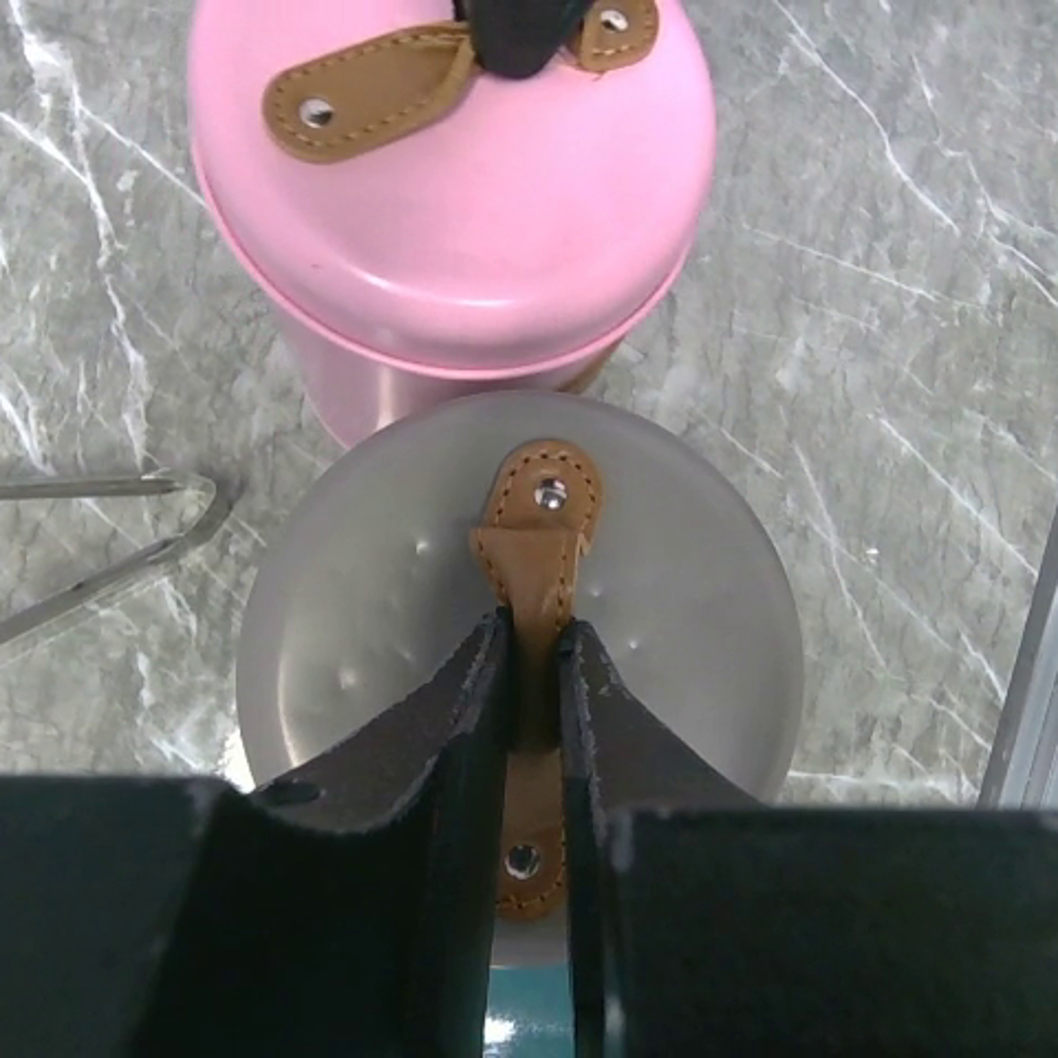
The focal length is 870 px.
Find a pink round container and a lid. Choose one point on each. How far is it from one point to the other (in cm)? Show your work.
Pink round container: at (474, 254), depth ≈ 16.1 cm
Lid: at (371, 585), depth ≈ 15.3 cm
Difference in the image plane ≈ 6.4 cm
Depth difference = 16.1 - 15.3 = 0.8 cm
Total distance = √(difference in the image plane² + depth difference²) = √(6.4² + 0.8²) = 6.4 cm
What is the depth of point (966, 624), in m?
0.348
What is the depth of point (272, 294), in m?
0.166
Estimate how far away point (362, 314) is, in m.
0.160
